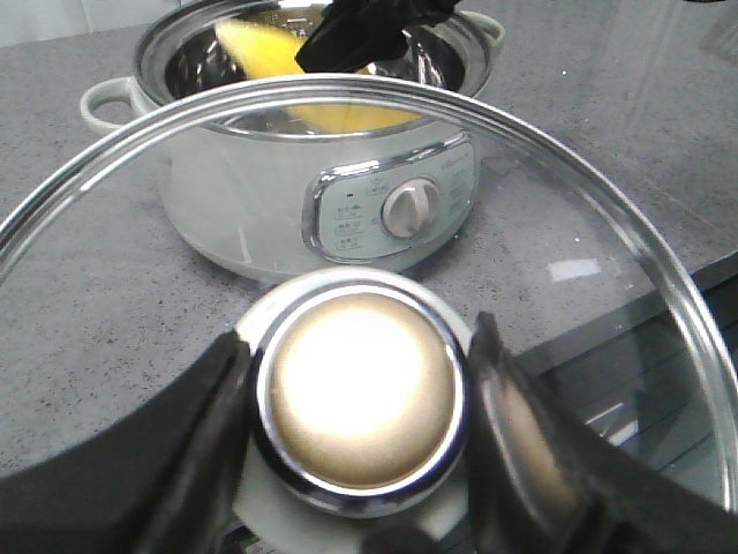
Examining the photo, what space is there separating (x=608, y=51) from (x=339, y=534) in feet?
2.44

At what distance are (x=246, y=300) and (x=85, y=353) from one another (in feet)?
0.34

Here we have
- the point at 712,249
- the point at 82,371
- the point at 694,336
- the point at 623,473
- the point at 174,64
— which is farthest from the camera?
the point at 712,249

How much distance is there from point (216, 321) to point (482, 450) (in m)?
0.31

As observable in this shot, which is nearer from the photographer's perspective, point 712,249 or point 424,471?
point 424,471

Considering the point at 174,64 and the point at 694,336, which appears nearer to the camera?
the point at 694,336

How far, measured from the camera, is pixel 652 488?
0.07 m

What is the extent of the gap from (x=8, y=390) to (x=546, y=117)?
52.3 cm

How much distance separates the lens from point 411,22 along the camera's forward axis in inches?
12.38

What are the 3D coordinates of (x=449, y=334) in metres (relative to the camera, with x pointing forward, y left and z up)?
(0.113, -0.016, -0.016)

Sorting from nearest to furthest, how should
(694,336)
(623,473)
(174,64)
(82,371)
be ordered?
(623,473), (694,336), (82,371), (174,64)

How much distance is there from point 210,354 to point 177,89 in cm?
33.5

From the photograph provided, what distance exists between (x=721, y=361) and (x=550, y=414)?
119mm

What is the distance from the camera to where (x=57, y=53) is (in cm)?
68.3

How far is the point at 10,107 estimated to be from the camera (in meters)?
0.59

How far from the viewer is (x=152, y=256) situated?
43.0 centimetres

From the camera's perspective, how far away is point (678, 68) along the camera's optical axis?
2.228ft

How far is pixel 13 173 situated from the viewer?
0.51m

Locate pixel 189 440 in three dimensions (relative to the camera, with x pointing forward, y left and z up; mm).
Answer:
(81, 26, -27)

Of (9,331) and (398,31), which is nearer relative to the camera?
(398,31)

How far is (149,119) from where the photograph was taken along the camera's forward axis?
0.20 meters

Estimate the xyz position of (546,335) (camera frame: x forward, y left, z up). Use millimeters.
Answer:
(387, -120, -57)

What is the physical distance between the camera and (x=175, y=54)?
1.338 ft
